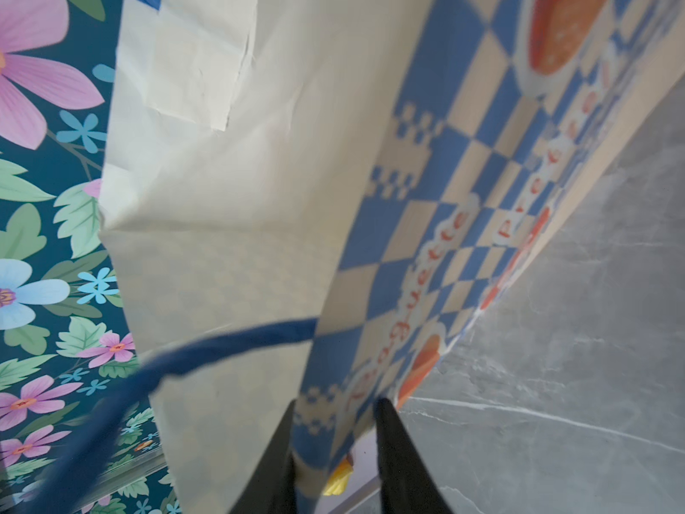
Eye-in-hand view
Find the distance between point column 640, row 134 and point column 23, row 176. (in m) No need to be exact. 0.44 m
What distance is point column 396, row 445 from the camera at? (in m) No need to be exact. 0.07 m
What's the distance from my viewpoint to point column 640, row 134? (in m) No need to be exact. 0.21 m
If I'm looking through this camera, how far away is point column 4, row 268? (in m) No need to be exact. 0.22 m
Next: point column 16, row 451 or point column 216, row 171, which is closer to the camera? point column 216, row 171
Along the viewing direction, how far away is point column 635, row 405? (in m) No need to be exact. 0.23 m
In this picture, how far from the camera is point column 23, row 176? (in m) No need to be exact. 0.19 m
